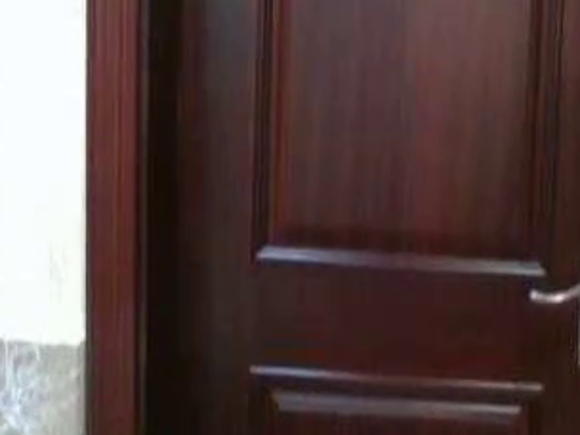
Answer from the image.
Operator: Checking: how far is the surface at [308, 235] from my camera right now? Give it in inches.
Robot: ~37.5 inches
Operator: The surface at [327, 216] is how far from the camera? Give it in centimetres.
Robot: ~94.6 centimetres
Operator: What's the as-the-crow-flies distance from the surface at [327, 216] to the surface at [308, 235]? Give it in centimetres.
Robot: ~3.6 centimetres
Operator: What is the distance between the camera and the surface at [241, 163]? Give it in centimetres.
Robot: ~97.2 centimetres
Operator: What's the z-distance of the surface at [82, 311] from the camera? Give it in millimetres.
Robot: ~904 millimetres
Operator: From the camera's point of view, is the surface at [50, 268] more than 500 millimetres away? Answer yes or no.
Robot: Yes
